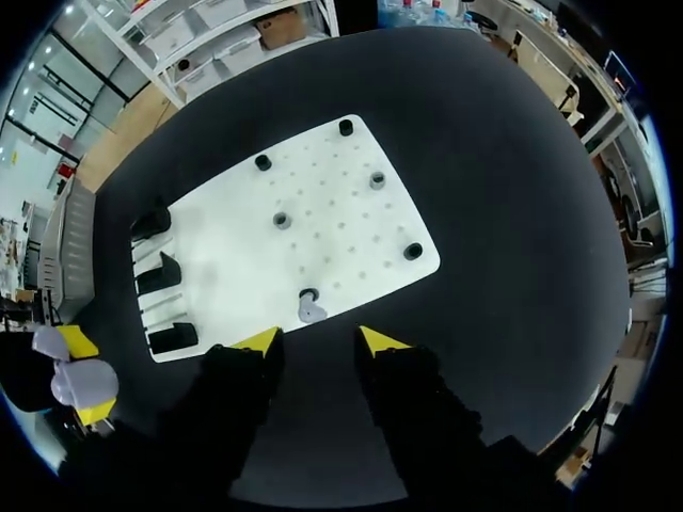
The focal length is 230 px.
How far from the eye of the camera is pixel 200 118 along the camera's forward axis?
23.0cm

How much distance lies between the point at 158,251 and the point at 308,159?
18.2 cm

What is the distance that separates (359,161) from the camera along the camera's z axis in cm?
17.7

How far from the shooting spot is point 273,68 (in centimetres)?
22.9

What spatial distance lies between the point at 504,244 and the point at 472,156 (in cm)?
8.8

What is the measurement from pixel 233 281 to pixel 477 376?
0.727ft

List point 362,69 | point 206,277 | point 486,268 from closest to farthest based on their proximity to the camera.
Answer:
point 486,268
point 206,277
point 362,69

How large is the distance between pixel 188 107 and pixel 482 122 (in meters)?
0.40

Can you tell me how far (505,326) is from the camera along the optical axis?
139 mm

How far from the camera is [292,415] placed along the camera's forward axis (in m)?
0.15

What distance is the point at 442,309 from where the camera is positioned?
0.15 meters

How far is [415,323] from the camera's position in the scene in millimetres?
153

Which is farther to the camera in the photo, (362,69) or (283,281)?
(362,69)

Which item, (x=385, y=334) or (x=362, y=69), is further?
(x=362, y=69)

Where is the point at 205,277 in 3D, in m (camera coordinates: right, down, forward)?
(-0.108, 0.026, 0.178)

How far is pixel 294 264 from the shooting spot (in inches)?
6.65

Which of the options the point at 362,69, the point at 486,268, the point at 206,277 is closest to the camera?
the point at 486,268

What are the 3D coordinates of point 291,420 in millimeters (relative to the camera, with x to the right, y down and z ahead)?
(-31, 147, 150)

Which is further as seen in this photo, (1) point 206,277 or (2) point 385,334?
(1) point 206,277

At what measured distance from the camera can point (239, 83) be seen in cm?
23.3

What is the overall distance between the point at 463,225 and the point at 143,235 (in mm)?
301

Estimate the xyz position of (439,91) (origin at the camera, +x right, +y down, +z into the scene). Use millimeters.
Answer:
(127, -180, 187)

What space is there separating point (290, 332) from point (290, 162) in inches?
5.57
